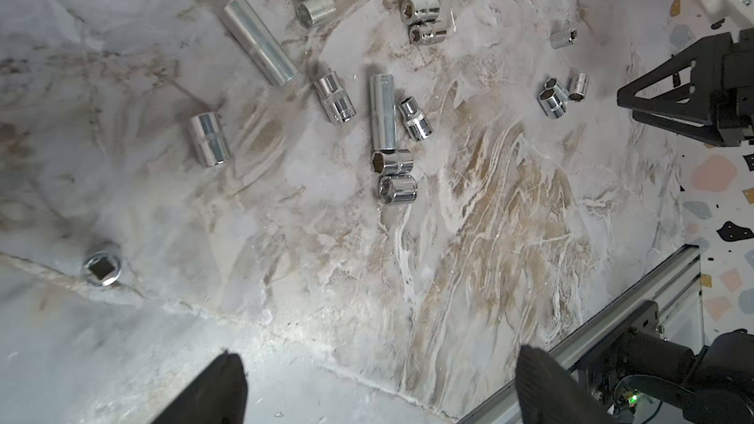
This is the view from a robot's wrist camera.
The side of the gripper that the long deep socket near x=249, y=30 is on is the left.
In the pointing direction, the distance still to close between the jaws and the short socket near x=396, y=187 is 15 centimetres.
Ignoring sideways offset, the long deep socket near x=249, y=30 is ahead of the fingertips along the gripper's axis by 14 centimetres.
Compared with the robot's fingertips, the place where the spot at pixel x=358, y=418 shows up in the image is lower.
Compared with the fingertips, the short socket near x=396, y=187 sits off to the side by 1 centimetre right.
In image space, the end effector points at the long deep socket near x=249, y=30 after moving up.
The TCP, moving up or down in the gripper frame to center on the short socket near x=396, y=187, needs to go 4 centimetres down.
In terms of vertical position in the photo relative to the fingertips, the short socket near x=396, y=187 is further up.
